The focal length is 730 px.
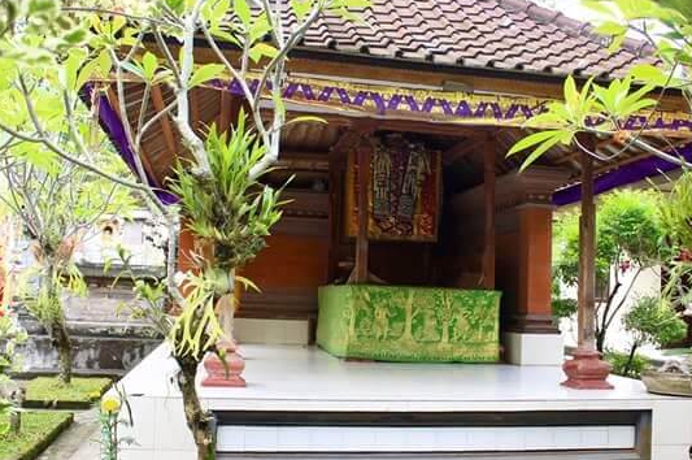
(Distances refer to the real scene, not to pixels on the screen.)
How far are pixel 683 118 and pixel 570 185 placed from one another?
124 inches

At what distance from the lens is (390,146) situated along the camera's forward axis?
8.51 m

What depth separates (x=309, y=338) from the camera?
9.60 meters

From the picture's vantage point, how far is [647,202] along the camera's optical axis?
994 centimetres

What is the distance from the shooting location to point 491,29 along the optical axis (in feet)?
22.3

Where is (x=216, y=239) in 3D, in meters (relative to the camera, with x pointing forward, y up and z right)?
(3.54, -0.05, -0.62)

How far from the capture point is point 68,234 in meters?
9.17

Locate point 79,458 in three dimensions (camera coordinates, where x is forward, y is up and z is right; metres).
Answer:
(5.15, -1.59, -1.86)

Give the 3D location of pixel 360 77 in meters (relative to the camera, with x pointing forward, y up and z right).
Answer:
(5.29, 1.10, 0.10)

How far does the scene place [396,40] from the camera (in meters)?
5.65

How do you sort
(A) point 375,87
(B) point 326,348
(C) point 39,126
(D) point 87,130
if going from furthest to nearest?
(B) point 326,348 → (A) point 375,87 → (D) point 87,130 → (C) point 39,126

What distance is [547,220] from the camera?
829cm

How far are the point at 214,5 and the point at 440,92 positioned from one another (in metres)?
2.18

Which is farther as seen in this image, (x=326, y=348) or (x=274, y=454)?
(x=326, y=348)

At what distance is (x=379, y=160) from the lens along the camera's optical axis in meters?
8.46

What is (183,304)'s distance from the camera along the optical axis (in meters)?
3.46

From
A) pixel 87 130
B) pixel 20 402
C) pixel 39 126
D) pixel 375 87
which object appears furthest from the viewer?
pixel 20 402

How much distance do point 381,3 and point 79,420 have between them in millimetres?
5293

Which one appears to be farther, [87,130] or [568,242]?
[568,242]

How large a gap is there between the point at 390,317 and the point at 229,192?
4.17 metres

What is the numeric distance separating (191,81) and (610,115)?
1977 mm

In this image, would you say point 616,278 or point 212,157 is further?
point 616,278

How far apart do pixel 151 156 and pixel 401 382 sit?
185 inches
